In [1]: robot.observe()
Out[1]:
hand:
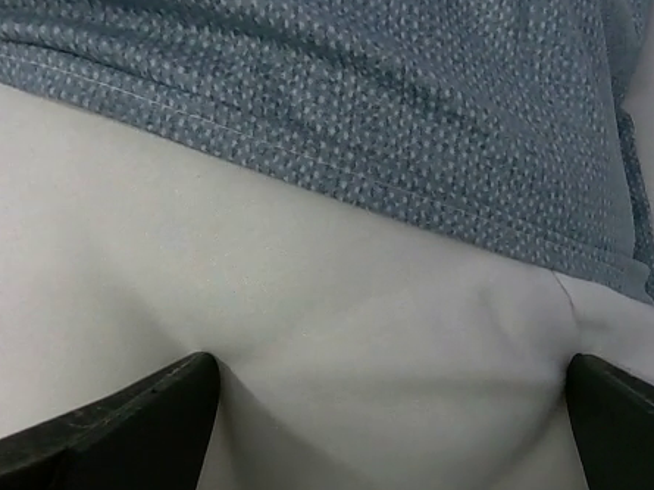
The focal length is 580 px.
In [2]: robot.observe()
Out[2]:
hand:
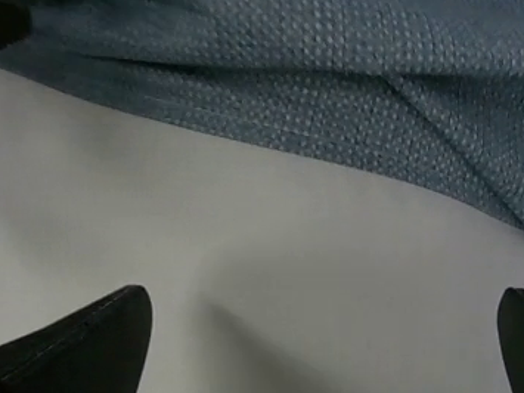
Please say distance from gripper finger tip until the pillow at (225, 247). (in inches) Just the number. 1.5
